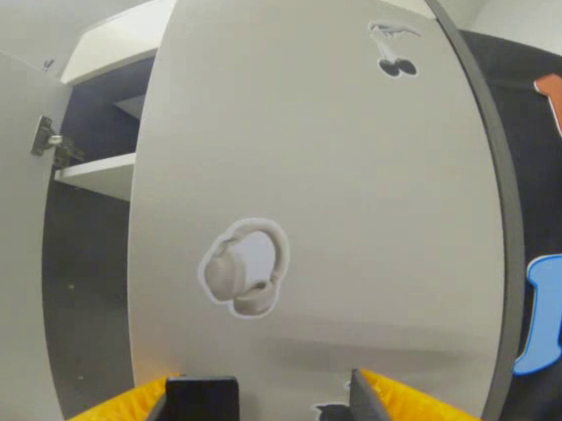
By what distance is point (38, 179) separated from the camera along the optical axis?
333 millimetres

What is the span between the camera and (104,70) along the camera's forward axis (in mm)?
368

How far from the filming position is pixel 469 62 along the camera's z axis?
0.24 meters

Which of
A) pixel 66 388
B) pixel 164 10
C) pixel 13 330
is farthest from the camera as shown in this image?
pixel 164 10

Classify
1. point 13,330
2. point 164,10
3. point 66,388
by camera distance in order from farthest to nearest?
1. point 164,10
2. point 66,388
3. point 13,330

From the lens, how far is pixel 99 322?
41.5cm

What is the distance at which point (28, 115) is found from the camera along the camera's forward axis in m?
0.31

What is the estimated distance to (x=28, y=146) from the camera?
0.31 m

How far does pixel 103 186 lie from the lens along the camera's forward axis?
1.381 feet

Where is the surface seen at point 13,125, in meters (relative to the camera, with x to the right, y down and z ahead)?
(-0.333, -0.137, 0.286)

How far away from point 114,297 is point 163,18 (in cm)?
50.3

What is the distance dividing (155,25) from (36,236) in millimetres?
366

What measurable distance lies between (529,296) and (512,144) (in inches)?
15.06

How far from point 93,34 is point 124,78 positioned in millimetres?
159

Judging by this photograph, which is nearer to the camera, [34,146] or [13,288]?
[13,288]

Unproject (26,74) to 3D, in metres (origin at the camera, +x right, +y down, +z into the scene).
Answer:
(-0.338, -0.226, 0.293)

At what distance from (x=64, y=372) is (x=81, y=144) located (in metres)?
0.39

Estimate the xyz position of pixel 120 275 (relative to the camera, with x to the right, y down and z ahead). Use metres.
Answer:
(-0.273, 0.121, 0.483)

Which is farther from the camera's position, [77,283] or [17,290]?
[77,283]

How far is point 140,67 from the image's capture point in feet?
1.22

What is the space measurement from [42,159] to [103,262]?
0.21 meters

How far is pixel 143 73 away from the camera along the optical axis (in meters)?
0.39

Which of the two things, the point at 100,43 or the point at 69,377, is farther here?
the point at 100,43
